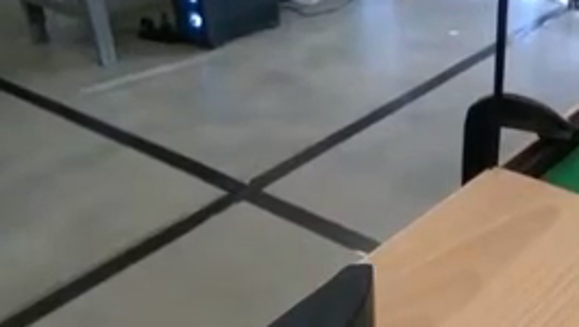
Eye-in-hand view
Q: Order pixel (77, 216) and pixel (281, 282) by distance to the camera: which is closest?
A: Pixel (281, 282) is closest.
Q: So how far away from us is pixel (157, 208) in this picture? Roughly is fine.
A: Roughly 2.1 m from the viewpoint.
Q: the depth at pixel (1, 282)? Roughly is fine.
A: Looks like 1.9 m.
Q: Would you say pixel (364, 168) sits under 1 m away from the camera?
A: No
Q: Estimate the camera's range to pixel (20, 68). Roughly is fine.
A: Somewhere near 3.4 m.
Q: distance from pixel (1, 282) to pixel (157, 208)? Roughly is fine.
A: roughly 0.4 m
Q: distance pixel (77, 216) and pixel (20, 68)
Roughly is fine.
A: Roughly 1.5 m.
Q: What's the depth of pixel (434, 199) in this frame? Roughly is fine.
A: Roughly 2.0 m from the viewpoint.
